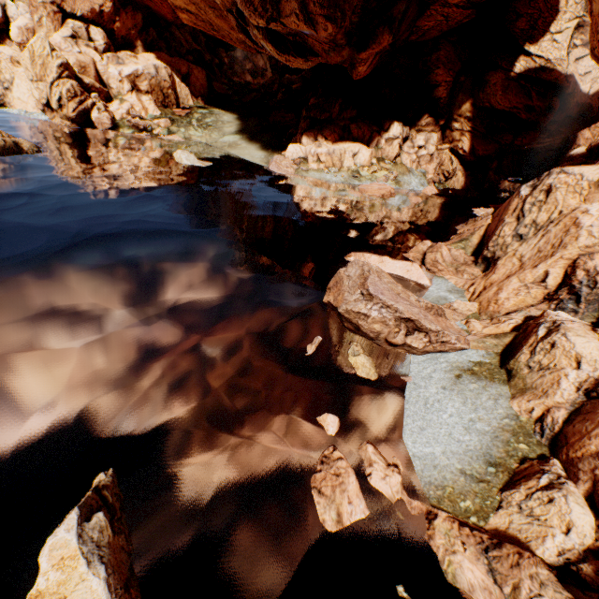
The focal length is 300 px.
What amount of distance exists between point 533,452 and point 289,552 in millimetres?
6682

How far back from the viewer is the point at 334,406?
8.95 meters

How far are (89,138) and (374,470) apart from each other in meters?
42.8

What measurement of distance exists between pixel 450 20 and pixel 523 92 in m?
12.5

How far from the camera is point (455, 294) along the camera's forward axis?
1526 cm

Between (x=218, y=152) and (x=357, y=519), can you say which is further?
(x=218, y=152)

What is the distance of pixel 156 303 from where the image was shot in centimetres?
1162

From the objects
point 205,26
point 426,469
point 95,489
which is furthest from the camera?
point 205,26

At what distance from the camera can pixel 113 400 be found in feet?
26.3

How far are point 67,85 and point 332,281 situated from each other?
141ft

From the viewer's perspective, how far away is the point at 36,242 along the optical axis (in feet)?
45.6

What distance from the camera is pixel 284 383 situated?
937 cm

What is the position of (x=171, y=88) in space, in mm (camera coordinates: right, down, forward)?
(-19382, -32019, 45438)

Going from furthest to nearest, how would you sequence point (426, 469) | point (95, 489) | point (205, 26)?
point (205, 26)
point (426, 469)
point (95, 489)

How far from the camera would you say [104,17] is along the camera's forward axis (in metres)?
42.4

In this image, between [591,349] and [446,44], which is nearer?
[591,349]

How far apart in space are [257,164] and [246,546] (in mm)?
36804

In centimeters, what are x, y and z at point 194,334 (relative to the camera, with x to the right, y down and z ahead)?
(-370, 123, 1052)

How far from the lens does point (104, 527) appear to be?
17.4 feet

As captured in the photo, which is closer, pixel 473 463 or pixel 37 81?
pixel 473 463

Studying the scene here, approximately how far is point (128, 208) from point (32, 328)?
11629 mm

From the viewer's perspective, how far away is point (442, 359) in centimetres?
1100

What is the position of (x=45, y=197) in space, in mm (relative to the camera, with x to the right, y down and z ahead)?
(-15444, -6172, 18203)
